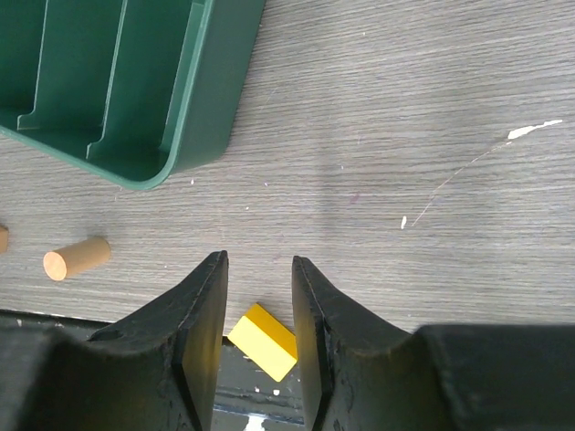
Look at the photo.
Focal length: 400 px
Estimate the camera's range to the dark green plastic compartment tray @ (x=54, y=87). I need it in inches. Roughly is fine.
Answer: 11 inches
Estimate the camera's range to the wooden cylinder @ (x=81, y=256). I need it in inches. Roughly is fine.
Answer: 13 inches
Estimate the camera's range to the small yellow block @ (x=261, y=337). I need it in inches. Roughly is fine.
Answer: 11 inches
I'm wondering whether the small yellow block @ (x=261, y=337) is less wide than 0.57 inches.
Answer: no
